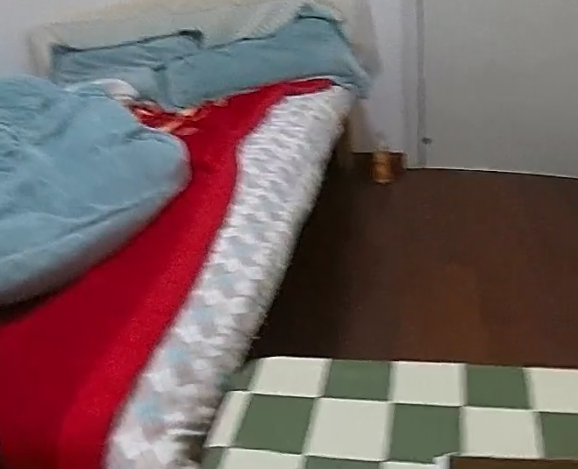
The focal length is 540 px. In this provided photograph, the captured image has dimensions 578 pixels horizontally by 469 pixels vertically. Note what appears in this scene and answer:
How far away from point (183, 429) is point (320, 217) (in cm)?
152.1

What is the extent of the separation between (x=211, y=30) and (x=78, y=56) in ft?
2.149

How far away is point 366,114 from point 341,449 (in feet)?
6.647

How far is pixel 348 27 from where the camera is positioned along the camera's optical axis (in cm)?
207.9

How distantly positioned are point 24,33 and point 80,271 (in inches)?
87.77

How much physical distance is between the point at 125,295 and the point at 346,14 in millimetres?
1758

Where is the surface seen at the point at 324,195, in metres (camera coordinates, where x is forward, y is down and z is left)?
(2.206, -0.164, -0.144)

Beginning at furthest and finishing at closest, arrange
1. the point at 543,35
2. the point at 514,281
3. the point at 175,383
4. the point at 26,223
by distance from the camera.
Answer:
the point at 543,35, the point at 514,281, the point at 26,223, the point at 175,383

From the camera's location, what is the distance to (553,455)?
42.6 centimetres

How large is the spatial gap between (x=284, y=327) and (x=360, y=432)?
92.0 cm

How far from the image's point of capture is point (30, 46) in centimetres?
237.5

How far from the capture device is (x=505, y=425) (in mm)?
468

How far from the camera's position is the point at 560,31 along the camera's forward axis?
1.973 m

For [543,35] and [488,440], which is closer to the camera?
[488,440]

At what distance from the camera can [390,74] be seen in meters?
2.233

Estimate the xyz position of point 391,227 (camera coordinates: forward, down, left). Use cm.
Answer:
(189.1, -3.0, -36.0)

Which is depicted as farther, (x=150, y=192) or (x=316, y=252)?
(x=316, y=252)

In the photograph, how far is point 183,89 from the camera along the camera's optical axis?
75.30 inches

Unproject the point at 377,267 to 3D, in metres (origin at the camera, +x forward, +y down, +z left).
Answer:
(1.641, 0.100, -0.271)

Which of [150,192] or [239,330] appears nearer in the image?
[239,330]

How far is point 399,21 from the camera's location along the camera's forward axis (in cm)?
211.8

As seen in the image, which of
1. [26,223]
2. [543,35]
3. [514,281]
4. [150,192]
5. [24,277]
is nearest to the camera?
[24,277]

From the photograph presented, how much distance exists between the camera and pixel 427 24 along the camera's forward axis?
209.6 centimetres
